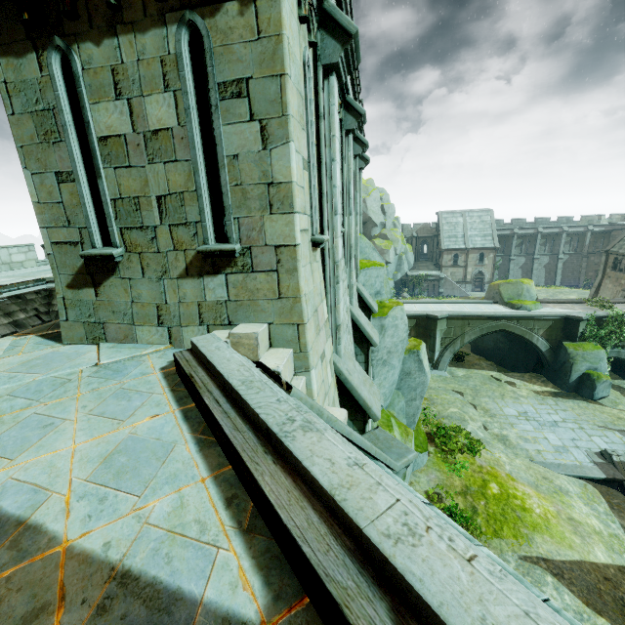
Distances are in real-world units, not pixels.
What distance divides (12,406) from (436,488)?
1459 cm

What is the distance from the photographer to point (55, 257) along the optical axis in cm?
421

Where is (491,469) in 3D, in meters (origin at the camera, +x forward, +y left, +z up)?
(14.16, -8.12, -7.10)

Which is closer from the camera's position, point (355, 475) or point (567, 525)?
point (355, 475)

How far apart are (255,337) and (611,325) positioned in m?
27.6

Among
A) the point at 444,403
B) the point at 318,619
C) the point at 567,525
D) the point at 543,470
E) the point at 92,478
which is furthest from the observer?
the point at 444,403

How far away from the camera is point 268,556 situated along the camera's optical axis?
152cm

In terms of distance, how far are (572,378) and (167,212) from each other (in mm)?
26771

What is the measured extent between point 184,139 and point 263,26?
1.33 m

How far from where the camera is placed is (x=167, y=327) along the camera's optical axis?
13.5ft

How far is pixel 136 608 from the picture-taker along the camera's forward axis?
4.39ft

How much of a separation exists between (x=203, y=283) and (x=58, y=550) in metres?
2.79

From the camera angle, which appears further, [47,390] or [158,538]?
[47,390]

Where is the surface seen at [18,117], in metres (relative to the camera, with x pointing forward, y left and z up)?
(3.73, 3.52, 2.33)

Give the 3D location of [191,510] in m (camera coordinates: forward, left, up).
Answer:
(1.79, 0.69, -1.13)

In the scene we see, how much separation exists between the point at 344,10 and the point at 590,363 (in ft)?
84.2

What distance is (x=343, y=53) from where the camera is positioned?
4.23m

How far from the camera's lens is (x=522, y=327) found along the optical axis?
2270 centimetres

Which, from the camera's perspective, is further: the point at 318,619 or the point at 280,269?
the point at 280,269

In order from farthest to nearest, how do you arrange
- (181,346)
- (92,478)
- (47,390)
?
(181,346) > (47,390) > (92,478)

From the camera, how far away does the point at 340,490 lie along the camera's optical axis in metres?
1.44

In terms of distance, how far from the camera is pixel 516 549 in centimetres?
1095

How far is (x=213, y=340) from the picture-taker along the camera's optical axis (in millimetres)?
3387
